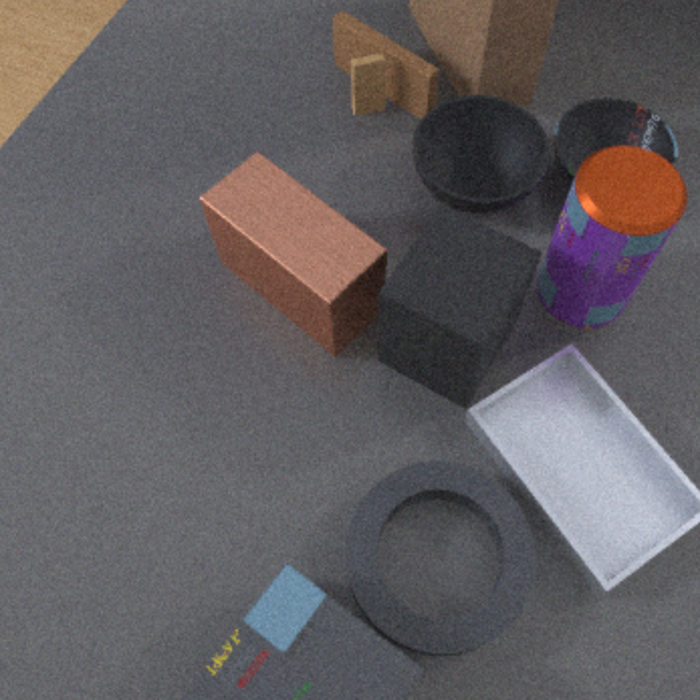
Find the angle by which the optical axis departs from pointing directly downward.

26 deg

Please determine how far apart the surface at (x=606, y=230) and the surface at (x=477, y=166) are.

18.9 centimetres

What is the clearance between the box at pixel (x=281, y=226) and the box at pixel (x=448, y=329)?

1.7 centimetres

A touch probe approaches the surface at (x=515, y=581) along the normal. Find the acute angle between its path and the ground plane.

90 deg

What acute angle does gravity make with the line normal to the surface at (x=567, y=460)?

0 deg

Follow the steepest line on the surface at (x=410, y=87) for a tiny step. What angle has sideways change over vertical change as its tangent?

0 deg

